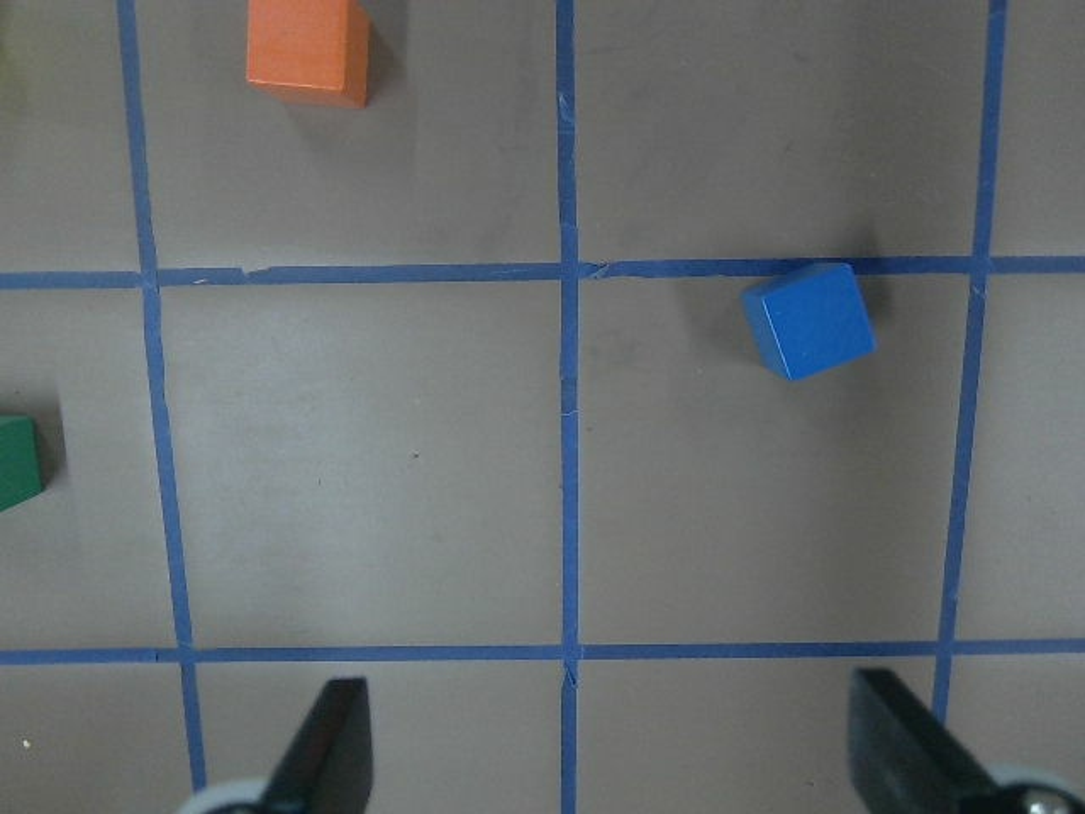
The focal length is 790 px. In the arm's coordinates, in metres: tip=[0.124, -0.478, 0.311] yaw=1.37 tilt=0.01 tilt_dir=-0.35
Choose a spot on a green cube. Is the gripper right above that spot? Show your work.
Green cube: pixel (21, 475)
Going straight down, the gripper lands at: (571, 444)
Error right in the picture ≈ -0.323 m
Error up in the picture ≈ -0.009 m
Picture right, in the arm's axes = (cos(yaw), sin(yaw)) = (cos(1.37), sin(1.37)) = (0.199, 0.980)
Picture up, in the arm's axes = (-sin(yaw), cos(yaw)) = (-0.980, 0.199)
Move = error right · picture right + error up · picture up = -0.323 · (0.199, 0.980) + (-0.009) · (-0.980, 0.199) = (-0.055, -0.318) m
New position = tip + move = (0.124, -0.478) + (-0.055, -0.318) = (0.069, -0.796) m
Distance to move = √((-0.055)² + (-0.318)²) = 0.323 m
Lined up (within 0.02 m)? 0.323 ≥ 0.02, so no
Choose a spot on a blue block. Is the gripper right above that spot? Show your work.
Blue block: pixel (807, 314)
Going straight down, the gripper lands at: (571, 444)
Error right in the picture ≈ 0.122 m
Error up in the picture ≈ 0.074 m
Picture right, in the arm's axes = (cos(yaw), sin(yaw)) = (cos(1.37), sin(1.37)) = (0.199, 0.980)
Picture up, in the arm's axes = (-sin(yaw), cos(yaw)) = (-0.980, 0.199)
Move = error right · picture right + error up · picture up = 0.122 · (0.199, 0.980) + 0.074 · (-0.980, 0.199) = (-0.048, 0.134) m
New position = tip + move = (0.124, -0.478) + (-0.048, 0.134) = (0.076, -0.344) m
Distance to move = √((-0.048)² + 0.134²) = 0.142 m
Lined up (within 0.02 m)? 0.142 ≥ 0.02, so no
